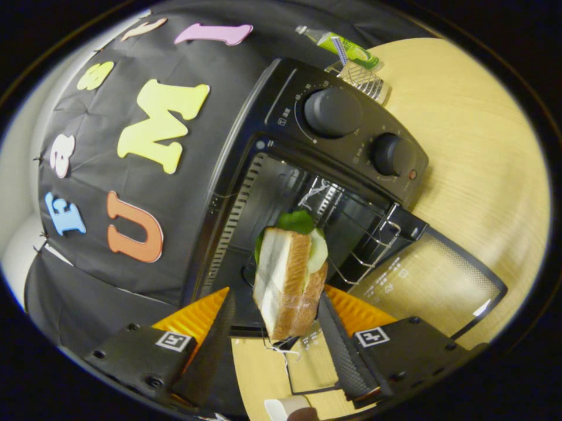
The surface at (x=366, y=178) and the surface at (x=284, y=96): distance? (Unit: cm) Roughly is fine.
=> The distance is about 8 centimeters.
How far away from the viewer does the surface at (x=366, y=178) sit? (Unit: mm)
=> Maybe 128 millimeters.
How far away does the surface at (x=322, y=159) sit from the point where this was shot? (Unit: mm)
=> About 116 millimeters.
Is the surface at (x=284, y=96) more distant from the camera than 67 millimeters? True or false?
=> true
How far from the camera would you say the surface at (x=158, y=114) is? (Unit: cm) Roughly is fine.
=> I'd estimate 46 centimeters.
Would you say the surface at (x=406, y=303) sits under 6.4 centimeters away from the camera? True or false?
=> false
